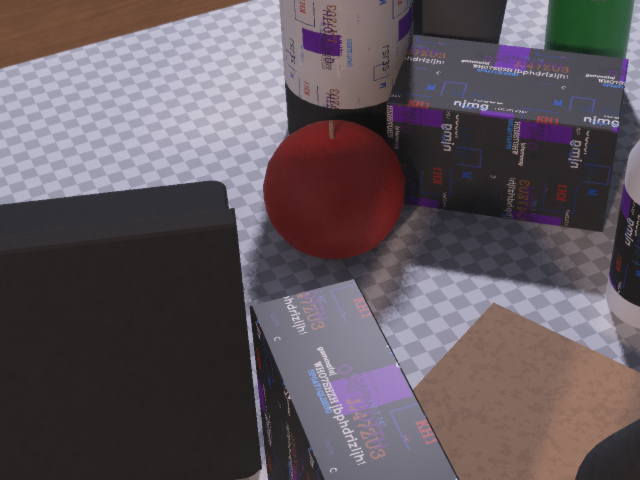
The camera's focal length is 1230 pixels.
Which object lies further away from the lens, pixel (526, 186) or pixel (107, 23)?
1) pixel (107, 23)
2) pixel (526, 186)
1) pixel (107, 23)
Which object lies further away from the lens, pixel (301, 35) or pixel (118, 252)?
1) pixel (301, 35)
2) pixel (118, 252)
1) pixel (301, 35)
Which object lies further away from the lens, the box at (507, 130) or pixel (161, 410)?
1) pixel (161, 410)
2) the box at (507, 130)
2) the box at (507, 130)
Which object lies further away from the lens, pixel (589, 146) or pixel (202, 40)?
1) pixel (589, 146)
2) pixel (202, 40)
2) pixel (202, 40)
How far does pixel (526, 186) sit from the box at (507, 130)?
1) 2 cm
2) 7 cm
3) 4 cm
3) 4 cm
